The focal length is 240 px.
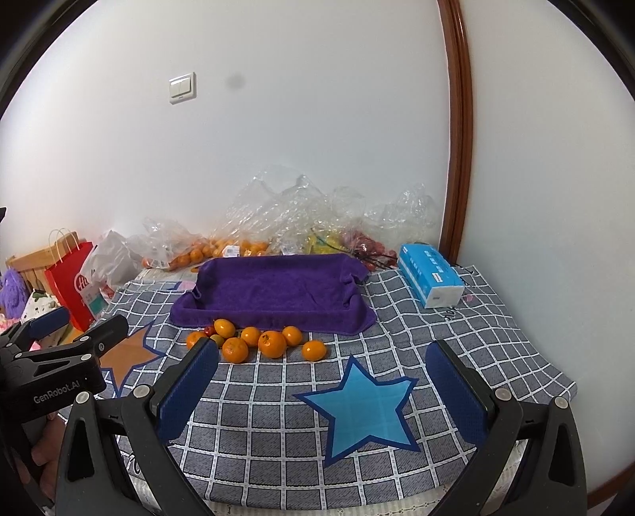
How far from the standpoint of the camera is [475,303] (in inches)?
17.97

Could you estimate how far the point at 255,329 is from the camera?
38.5cm

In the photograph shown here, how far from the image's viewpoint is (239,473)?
7.87 inches

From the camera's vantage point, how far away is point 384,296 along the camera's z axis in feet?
1.602

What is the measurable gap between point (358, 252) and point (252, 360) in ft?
1.182

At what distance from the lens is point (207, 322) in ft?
1.353

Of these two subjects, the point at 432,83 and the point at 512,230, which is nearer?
the point at 512,230

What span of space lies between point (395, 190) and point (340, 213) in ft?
0.695

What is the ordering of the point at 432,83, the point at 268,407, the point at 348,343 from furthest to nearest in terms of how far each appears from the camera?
the point at 432,83 → the point at 348,343 → the point at 268,407

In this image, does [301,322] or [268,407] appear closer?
[268,407]

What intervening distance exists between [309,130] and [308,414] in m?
0.630

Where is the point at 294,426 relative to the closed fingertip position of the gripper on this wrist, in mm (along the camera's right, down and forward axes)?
(-36, 157, 132)

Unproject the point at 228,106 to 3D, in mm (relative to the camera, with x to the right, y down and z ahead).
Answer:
(-254, -446, 519)

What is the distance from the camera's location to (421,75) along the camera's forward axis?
0.487 meters

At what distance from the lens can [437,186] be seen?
0.662m

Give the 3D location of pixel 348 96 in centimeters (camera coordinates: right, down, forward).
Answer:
(7.0, -46.2, 52.8)

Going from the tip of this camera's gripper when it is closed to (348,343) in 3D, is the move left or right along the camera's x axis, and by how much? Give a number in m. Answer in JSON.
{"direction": "right", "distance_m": 0.041}

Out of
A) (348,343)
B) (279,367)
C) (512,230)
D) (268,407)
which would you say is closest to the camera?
(268,407)

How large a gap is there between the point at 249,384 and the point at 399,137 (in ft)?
2.235

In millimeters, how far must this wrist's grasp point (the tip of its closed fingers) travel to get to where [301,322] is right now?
286

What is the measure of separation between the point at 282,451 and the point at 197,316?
0.288 meters

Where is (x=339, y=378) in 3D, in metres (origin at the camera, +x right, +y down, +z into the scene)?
(0.025, 0.156, 0.330)

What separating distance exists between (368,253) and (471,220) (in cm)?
34.6

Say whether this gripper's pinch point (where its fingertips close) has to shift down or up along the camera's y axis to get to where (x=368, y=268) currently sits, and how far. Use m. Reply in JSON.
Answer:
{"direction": "up", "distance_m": 0.042}

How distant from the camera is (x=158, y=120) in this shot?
0.506 m

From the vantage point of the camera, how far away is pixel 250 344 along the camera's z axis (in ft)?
1.228

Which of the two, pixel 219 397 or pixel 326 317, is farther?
pixel 326 317
